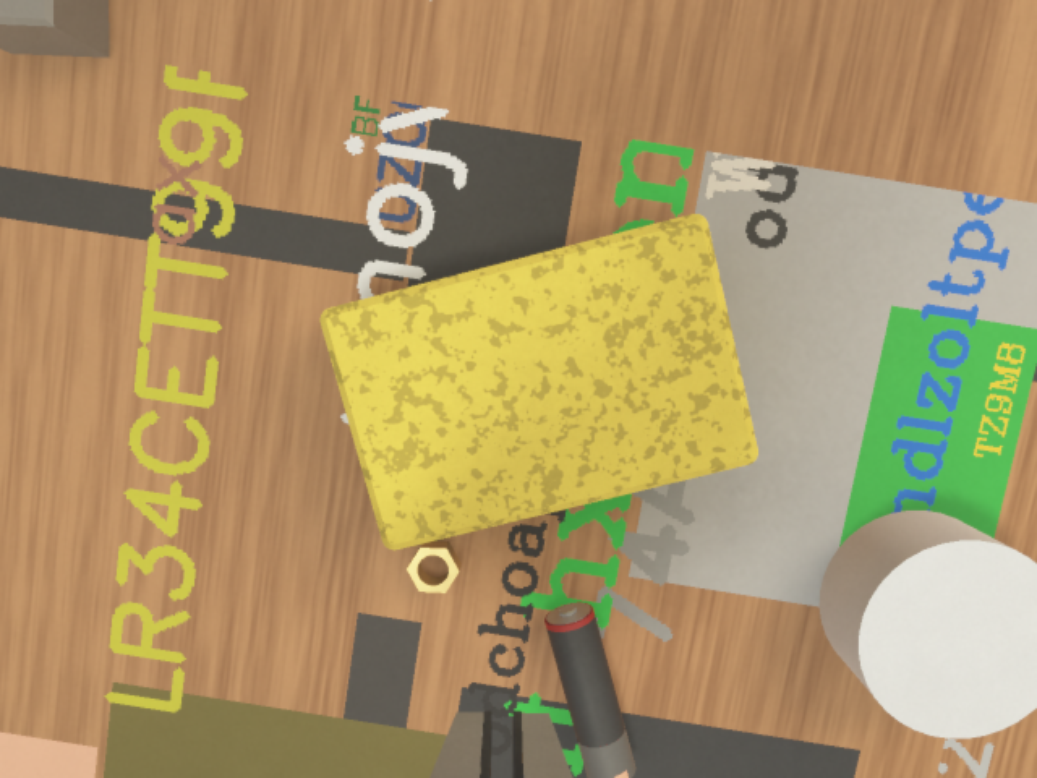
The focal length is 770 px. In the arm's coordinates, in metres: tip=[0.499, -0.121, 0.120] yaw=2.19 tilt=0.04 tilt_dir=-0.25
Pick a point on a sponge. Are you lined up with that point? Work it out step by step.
Sponge: at (541, 383)
Going straight down, the gripper lands at: (512, 590)
Error right in the picture ≈ 0.007 m
Error up in the picture ≈ 0.065 m
Picture right, in the arm's axes = (cos(yaw), sin(yaw)) = (cos(2.19), sin(2.19)) = (-0.580, 0.814)
Picture up, in the arm's axes = (-sin(yaw), cos(yaw)) = (-0.814, -0.580)
Move = error right × picture right + error up × picture up = 0.007 × (-0.580, 0.814) + 0.065 × (-0.814, -0.580) = (-0.057, -0.032) m
Target = tip + move = (0.499, -0.121) + (-0.057, -0.032) = (0.442, -0.153) m
Distance to move = √((-0.057)² + (-0.032)²) = 0.065 m
Lined up (within 0.02 m)? 0.065 ≥ 0.02, so no
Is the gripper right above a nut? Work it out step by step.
Nut: at (428, 581)
Going straight down, the gripper lands at: (512, 590)
Error right in the picture ≈ -0.023 m
Error up in the picture ≈ 0.003 m
Picture right, in the arm's axes = (cos(yaw), sin(yaw)) = (cos(2.19), sin(2.19)) = (-0.580, 0.814)
Picture up, in the arm's axes = (-sin(yaw), cos(yaw)) = (-0.814, -0.580)
Move = error right × picture right + error up × picture up = -0.023 × (-0.580, 0.814) + 0.003 × (-0.814, -0.580) = (0.011, -0.020) m
Target = tip + move = (0.499, -0.121) + (0.011, -0.020) = (0.510, -0.141) m
Distance to move = √(0.011² + (-0.020)²) = 0.023 m
Lined up (within 0.02 m)? 0.023 ≥ 0.02, so no
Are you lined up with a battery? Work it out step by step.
Battery: at (590, 691)
Going straight down, the gripper lands at: (512, 590)
Error right in the picture ≈ 0.023 m
Error up in the picture ≈ -0.023 m
Picture right, in the arm's axes = (cos(yaw), sin(yaw)) = (cos(2.19), sin(2.19)) = (-0.580, 0.814)
Picture up, in the arm's axes = (-sin(yaw), cos(yaw)) = (-0.814, -0.580)
Move = error right × picture right + error up × picture up = 0.023 × (-0.580, 0.814) + (-0.023) × (-0.814, -0.580) = (0.005, 0.032) m
Target = tip + move = (0.499, -0.121) + (0.005, 0.032) = (0.504, -0.089) m
Distance to move = √(0.005² + 0.032²) = 0.032 m
Lined up (within 0.02 m)? 0.032 ≥ 0.02, so no
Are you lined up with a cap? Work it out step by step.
Cap: at (935, 623)
Going straight down, the gripper lands at: (512, 590)
Error right in the picture ≈ 0.108 m
Error up in the picture ≈ 0.005 m, after correcting for the viewing angle (in raw pixels, the point is below the landing spot)
Picture right, in the arm's axes = (cos(yaw), sin(yaw)) = (cos(2.19), sin(2.19)) = (-0.580, 0.814)
Picture up, in the arm's axes = (-sin(yaw), cos(yaw)) = (-0.814, -0.580)
Move = error right × picture right + error up × picture up = 0.108 × (-0.580, 0.814) + 0.005 × (-0.814, -0.580) = (-0.067, 0.085) m
Target = tip + move = (0.499, -0.121) + (-0.067, 0.085) = (0.432, -0.036) m
Distance to move = √((-0.067)² + 0.085²) = 0.108 m
Lined up (within 0.02 m)? 0.108 ≥ 0.02, so no
